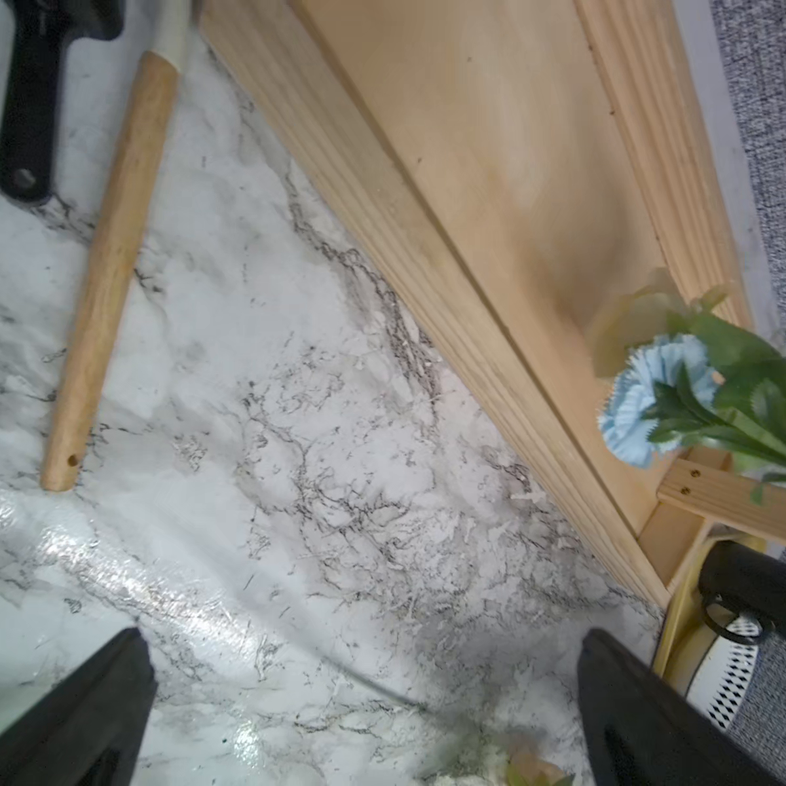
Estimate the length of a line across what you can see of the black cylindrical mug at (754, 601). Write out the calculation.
Actual size ≈ 10.3 cm
Opposite edges: (737, 642), (773, 559)
Size in the image = √((773 - 737)² + (642 - 559)²) = 90 px
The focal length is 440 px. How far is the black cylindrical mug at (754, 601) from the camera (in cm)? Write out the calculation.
Distance = focal length · actual size / size in the image = 440 · 10.3 / 90 = 50.4 cm
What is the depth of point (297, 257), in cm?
23.6
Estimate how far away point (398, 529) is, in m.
0.309
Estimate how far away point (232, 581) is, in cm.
25.7
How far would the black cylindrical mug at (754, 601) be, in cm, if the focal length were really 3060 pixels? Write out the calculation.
Distance = focal length · actual size / size in the image = 3060 · 10.3 / 90 = 350.2 cm
